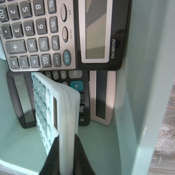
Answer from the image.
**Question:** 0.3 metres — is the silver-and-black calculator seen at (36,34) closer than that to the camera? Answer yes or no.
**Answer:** Yes.

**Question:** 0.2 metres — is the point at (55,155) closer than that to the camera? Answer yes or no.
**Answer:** Yes.

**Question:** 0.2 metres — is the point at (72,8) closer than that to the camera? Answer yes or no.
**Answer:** Yes.

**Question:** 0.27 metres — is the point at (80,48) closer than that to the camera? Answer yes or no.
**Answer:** Yes.

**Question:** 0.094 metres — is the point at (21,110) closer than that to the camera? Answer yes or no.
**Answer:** No.

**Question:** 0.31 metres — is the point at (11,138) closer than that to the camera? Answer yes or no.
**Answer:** Yes.

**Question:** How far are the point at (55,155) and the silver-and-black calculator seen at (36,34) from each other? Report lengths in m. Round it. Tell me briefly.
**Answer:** Best guess: 0.13 metres.

